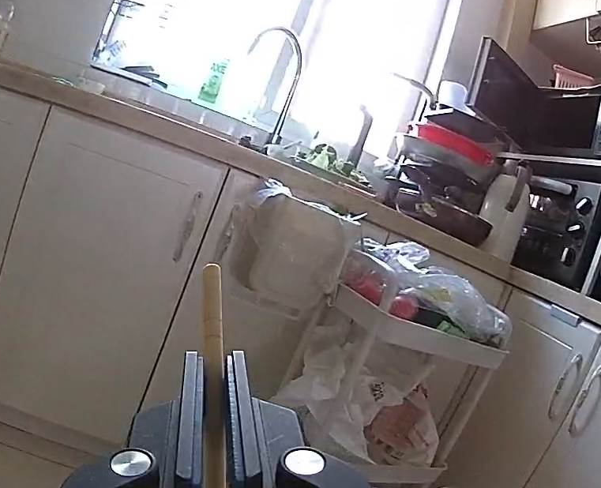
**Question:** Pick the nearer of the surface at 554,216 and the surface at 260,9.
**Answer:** the surface at 554,216

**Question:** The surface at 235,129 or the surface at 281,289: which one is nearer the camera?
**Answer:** the surface at 281,289

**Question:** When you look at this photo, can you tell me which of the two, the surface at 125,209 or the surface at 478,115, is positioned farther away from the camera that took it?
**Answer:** the surface at 478,115

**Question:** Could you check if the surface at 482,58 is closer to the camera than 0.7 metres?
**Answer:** no

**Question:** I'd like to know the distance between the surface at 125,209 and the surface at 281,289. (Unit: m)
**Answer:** 0.33 metres

